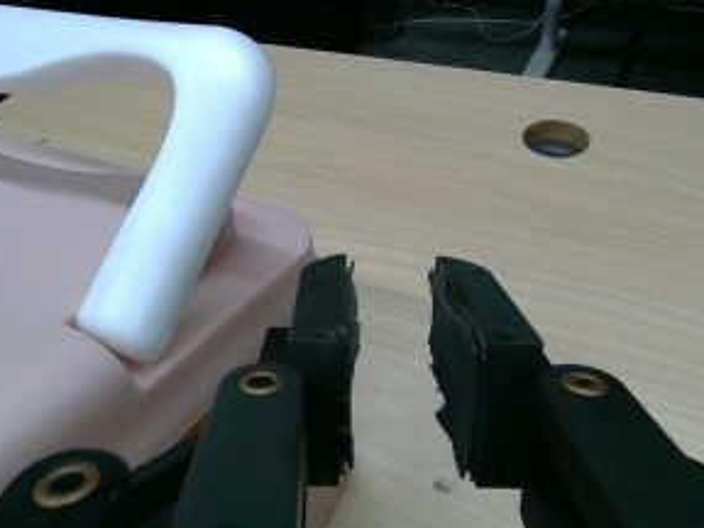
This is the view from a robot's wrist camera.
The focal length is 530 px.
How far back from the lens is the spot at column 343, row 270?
approximately 0.100 meters
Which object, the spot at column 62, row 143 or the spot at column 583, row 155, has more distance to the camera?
the spot at column 62, row 143
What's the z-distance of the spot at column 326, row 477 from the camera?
approximately 0.079 meters
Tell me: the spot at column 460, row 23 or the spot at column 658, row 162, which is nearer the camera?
the spot at column 658, row 162
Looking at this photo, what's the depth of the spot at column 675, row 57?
approximately 1.603 meters
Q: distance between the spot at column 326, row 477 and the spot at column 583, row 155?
approximately 0.381 meters
